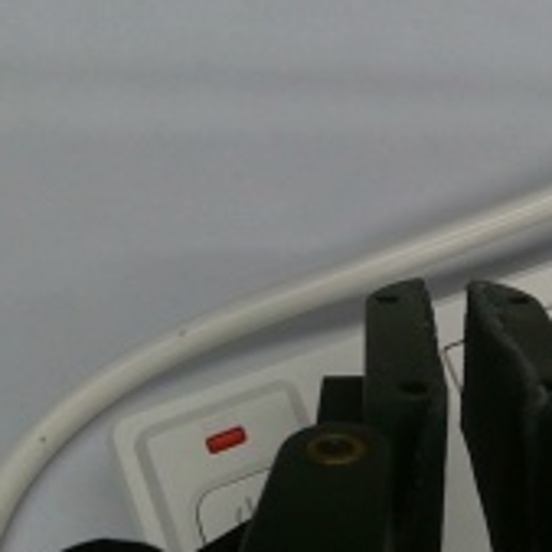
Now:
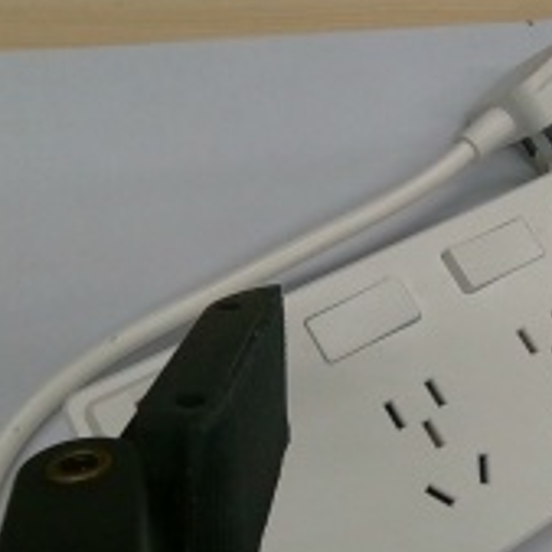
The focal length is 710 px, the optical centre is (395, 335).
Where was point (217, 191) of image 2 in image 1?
[334, 146]
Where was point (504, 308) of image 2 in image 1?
out of view
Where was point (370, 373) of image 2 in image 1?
hidden
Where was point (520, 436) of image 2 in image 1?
out of view
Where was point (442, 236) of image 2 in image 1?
out of view
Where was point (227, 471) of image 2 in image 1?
on the gripper
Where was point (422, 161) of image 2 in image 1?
out of view
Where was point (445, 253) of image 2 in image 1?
out of view
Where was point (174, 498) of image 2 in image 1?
on the gripper
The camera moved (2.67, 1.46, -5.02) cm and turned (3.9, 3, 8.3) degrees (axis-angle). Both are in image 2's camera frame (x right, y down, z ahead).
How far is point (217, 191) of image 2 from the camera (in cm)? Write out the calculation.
Match in image 1: (334, 146)
Lens distortion: small
Corrected for the turn = (334, 146) rotated by (-3.9, -3, -8.3) degrees = (275, 209)
Parallax in x = 275 - 217 = 58 px
Pixels from centre = 275 - 395 = -120 px
Depth = (focal length × move right - pixels from centre × move ahead) / parallax = (710 × 2.67 - (-120) × (-5.02)) / 58 = (1895.7 - 602.4) / 58 = 1293.3 / 58 = 22.3 cm
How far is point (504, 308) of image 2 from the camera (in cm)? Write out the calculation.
Match in image 1: out of view, so can't triangulate
Depth by eye ≈ 19.8 cm
